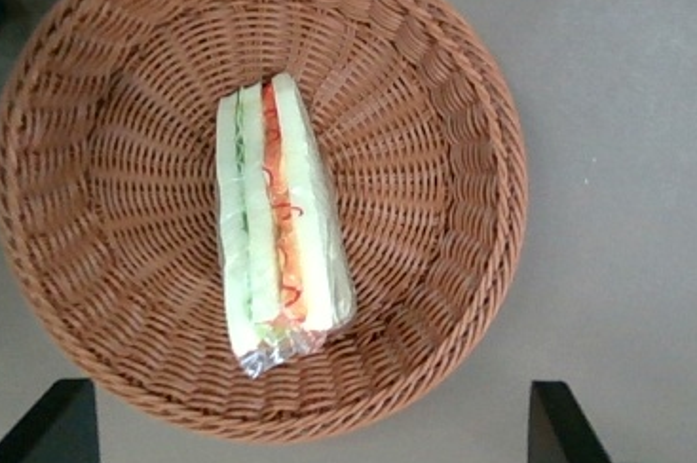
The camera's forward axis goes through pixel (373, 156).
Compute the offset of the sandwich from the fingertips (where they meet when closed) in the camera frame, x right, y up, z backward, in mm. (-34, 20, -196)
